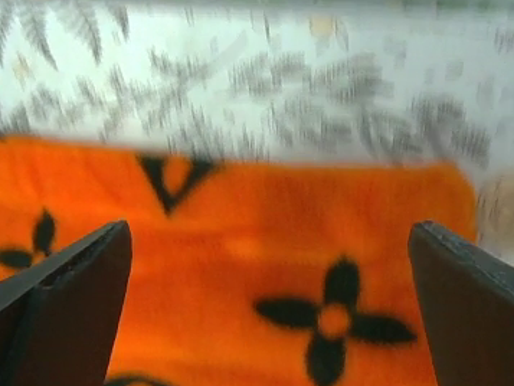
Q: How far does the TCP still need to travel forward to reach the level of the table covering @ (282, 97)? A rough figure will do.
A: 9 centimeters
